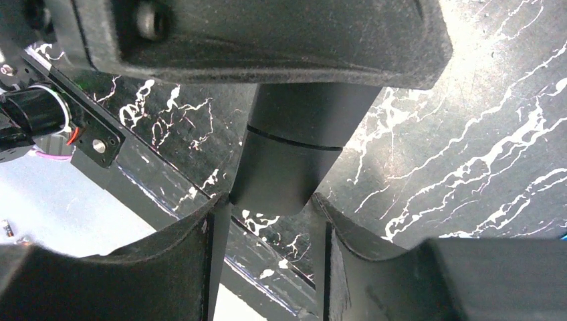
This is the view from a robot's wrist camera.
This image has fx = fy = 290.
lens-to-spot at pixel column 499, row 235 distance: 31.3 cm.
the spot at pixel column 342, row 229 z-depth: 9.2 cm.
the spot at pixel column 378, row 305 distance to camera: 5.4 cm.
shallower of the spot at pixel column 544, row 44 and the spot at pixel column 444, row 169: The spot at pixel column 544, row 44.
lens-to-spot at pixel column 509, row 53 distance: 24.2 cm.
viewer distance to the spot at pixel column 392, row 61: 7.3 cm.
